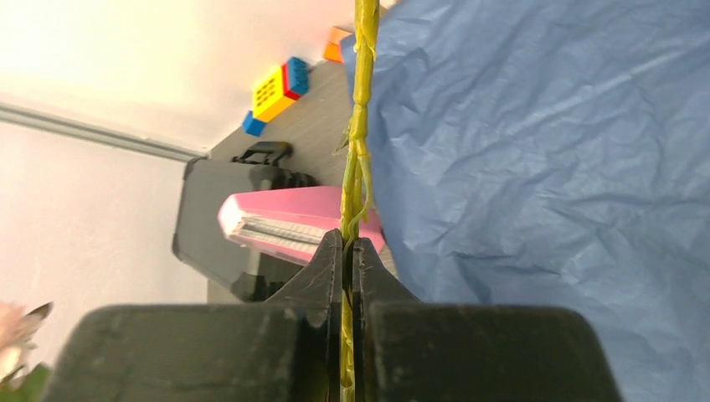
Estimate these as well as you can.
Pixel [328, 377] and pixel [502, 137] differ in depth, and the closer of them is pixel [328, 377].
The distance from pixel [502, 137] to pixel [664, 286] is 8 inches.
Pixel [664, 286] lies at roughly 11 inches from the camera.
The distance from the camera to pixel [546, 129] comes out to 14 inches.
The range from the camera to pixel [280, 215] is 16 inches.
From the viewpoint of this photo, pixel [122, 120] is 32 inches away.
